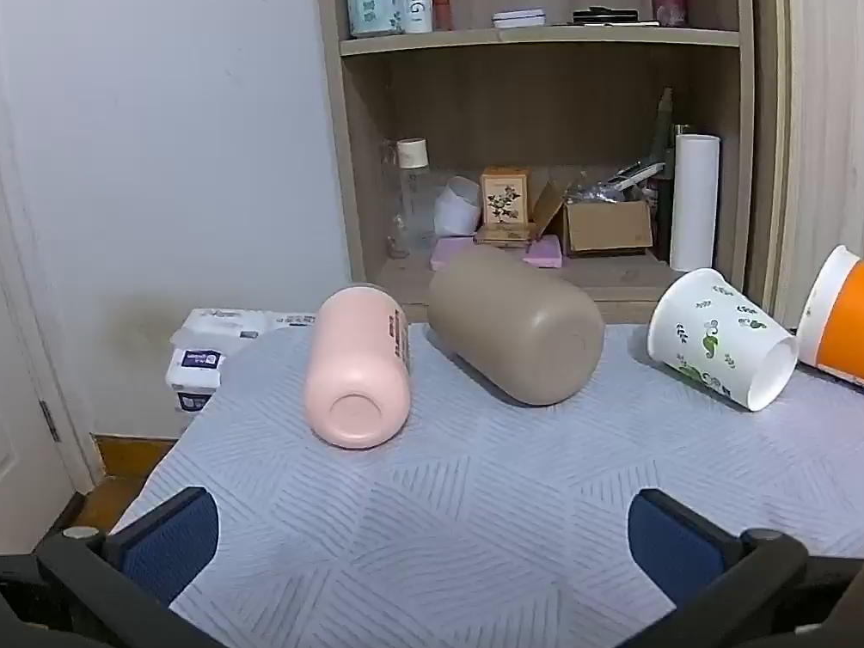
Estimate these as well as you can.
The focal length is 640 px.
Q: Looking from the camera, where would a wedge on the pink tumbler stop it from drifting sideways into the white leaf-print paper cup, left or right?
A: right
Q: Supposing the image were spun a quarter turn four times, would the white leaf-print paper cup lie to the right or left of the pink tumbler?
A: right
